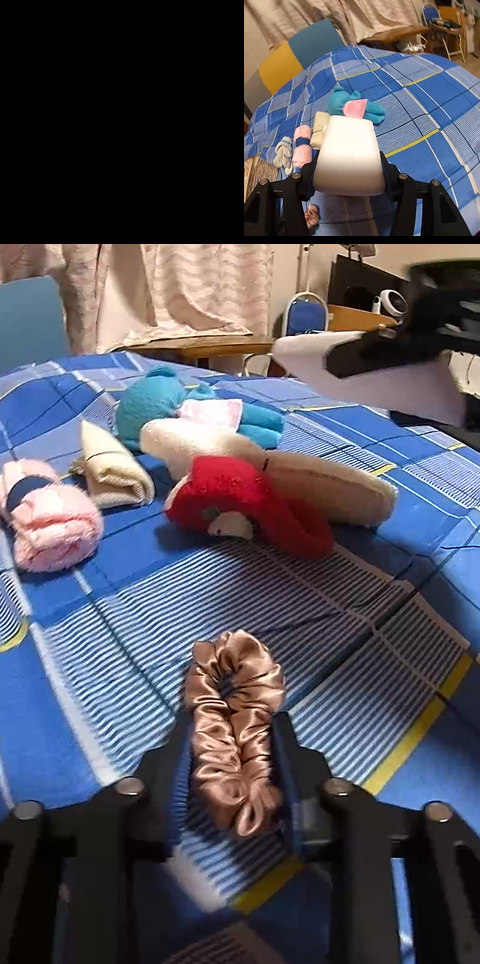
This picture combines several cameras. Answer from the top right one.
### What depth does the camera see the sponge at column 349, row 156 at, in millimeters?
That's 95 millimeters.

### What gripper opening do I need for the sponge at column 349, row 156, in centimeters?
Roughly 5.4 centimeters.

